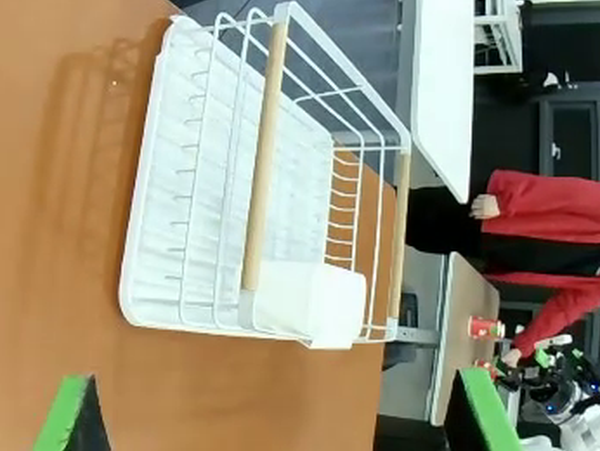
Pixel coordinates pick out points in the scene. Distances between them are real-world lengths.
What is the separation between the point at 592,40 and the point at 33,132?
5.610m

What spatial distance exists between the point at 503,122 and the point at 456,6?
3.902 metres

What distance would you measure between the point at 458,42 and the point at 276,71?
1307 mm

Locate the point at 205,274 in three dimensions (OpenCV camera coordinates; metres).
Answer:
(-0.103, 0.054, 0.683)

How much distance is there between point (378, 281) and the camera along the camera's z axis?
48.70 inches

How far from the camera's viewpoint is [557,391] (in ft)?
3.691

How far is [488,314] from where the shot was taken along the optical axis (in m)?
2.659

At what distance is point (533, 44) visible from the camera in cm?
533.3

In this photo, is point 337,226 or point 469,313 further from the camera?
point 469,313

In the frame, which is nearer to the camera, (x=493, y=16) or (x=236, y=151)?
(x=236, y=151)

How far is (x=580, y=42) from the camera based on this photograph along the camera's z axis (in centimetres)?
509.7

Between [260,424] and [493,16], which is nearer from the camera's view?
[260,424]

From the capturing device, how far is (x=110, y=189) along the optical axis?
1.795ft

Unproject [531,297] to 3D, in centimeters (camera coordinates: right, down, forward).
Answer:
(183.1, 57.0, 472.6)

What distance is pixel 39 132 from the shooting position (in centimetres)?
47.0

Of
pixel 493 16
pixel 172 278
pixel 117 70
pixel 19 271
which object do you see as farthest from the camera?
pixel 493 16

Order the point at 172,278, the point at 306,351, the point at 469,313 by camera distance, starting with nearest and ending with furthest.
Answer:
the point at 172,278
the point at 306,351
the point at 469,313

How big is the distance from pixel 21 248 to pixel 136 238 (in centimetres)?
12.0

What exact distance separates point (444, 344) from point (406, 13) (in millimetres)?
1127

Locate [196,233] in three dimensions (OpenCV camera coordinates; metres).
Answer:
(-0.110, 0.008, 0.668)

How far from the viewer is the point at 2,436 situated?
43.4 centimetres

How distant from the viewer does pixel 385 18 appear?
142.86 inches

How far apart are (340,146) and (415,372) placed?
2046mm
